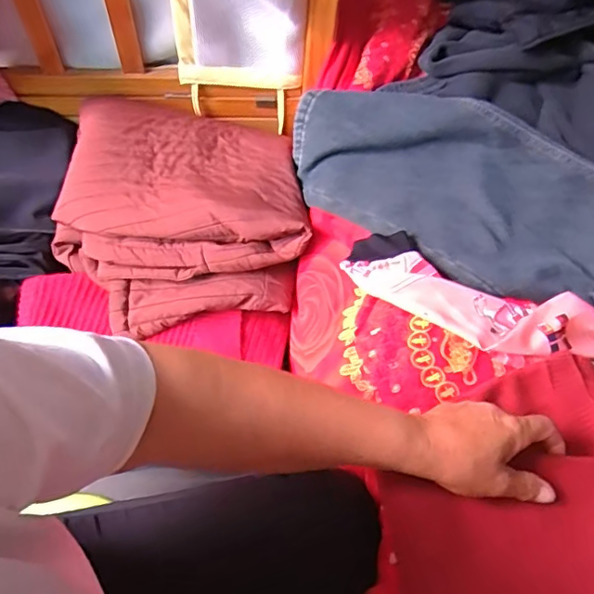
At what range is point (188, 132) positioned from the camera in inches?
26.69

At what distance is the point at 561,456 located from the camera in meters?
0.433

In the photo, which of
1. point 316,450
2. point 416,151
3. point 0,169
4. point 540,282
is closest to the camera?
point 316,450

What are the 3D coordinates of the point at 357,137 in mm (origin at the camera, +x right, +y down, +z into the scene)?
(74, -194, 642)

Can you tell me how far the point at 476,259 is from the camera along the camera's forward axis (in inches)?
22.53

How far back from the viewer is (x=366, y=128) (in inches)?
25.17

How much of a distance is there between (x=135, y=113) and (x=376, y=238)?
36.7 cm

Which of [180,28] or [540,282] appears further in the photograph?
[180,28]

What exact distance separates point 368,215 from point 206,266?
0.195m

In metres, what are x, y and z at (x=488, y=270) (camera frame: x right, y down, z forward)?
(0.203, -0.028, 0.559)

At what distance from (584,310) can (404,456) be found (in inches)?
11.26

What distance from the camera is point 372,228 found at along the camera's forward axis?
0.597 meters

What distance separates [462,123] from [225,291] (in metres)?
0.342

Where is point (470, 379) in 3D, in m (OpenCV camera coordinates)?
(0.166, 0.079, 0.504)

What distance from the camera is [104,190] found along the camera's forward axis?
23.84 inches

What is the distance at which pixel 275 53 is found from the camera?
2.250 ft

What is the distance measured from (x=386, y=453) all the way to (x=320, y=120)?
43.0cm

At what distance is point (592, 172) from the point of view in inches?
24.03

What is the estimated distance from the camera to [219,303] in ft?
1.977

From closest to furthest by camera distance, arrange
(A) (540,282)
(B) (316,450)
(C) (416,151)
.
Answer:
(B) (316,450) < (A) (540,282) < (C) (416,151)

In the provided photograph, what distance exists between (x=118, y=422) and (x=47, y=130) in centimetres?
56.8

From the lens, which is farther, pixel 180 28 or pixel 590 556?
pixel 180 28

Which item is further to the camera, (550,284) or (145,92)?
(145,92)
